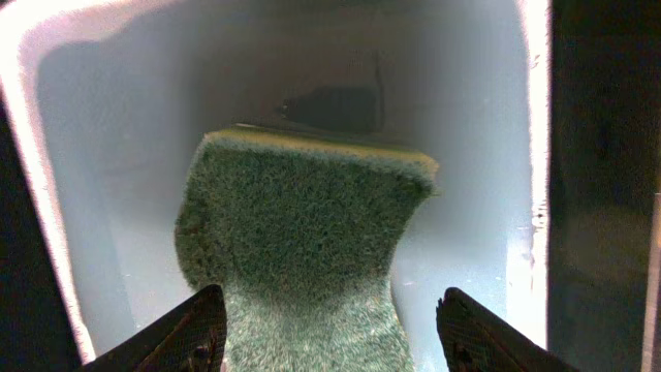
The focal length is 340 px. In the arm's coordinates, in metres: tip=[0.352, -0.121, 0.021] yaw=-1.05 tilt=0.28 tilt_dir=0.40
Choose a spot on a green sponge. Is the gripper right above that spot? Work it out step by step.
Green sponge: pixel (305, 248)
Spot straight below the gripper: (330, 305)
Gap right in the image ≈ -0.007 m
Gap up in the image ≈ 0.019 m
Image right, in the arm's axes = (cos(yaw), sin(yaw)) = (cos(-1.05), sin(-1.05)) = (0.498, -0.867)
Image up, in the arm's axes = (-sin(yaw), cos(yaw)) = (0.867, 0.498)
Move = gap right × image right + gap up × image up = -0.007 × (0.498, -0.867) + 0.019 × (0.867, 0.498) = (0.013, 0.016) m
New position = tip + move = (0.352, -0.121) + (0.013, 0.016) = (0.365, -0.105) m
Length of the move = √(0.013² + 0.016²) = 0.021 m
Lined up (within 0.02 m)? 0.021 ≥ 0.02, so no
